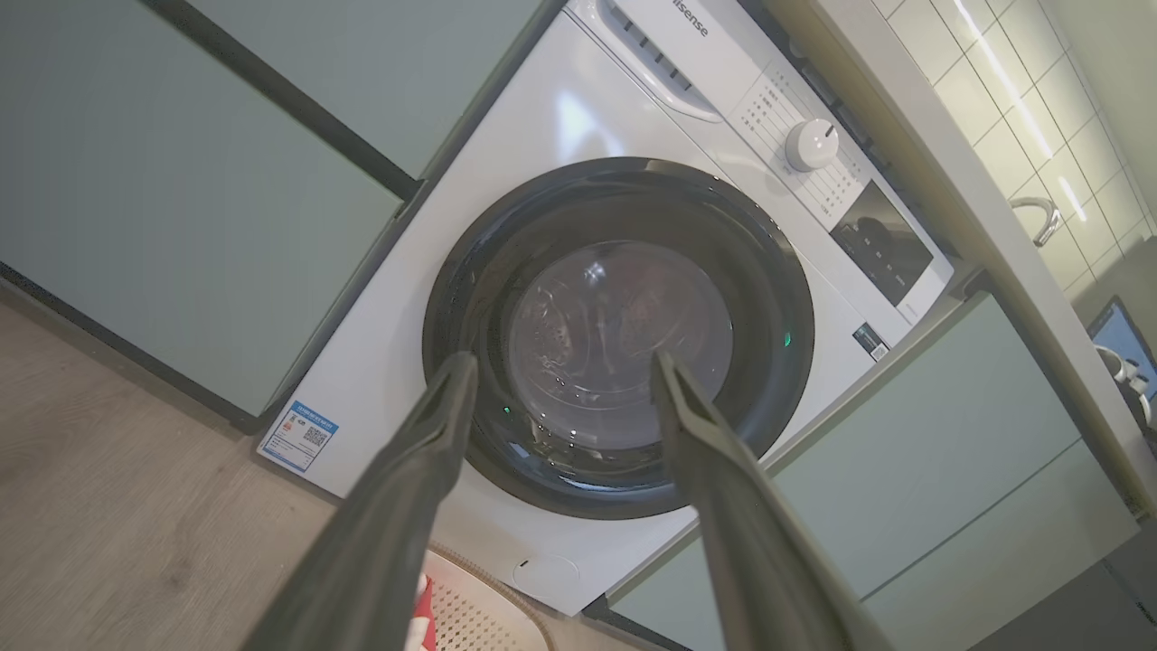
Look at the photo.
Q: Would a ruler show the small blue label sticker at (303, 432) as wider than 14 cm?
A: No.
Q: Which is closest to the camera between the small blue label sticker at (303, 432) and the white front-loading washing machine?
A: The white front-loading washing machine.
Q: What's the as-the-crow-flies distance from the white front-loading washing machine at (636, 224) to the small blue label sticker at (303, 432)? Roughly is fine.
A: 55 cm.
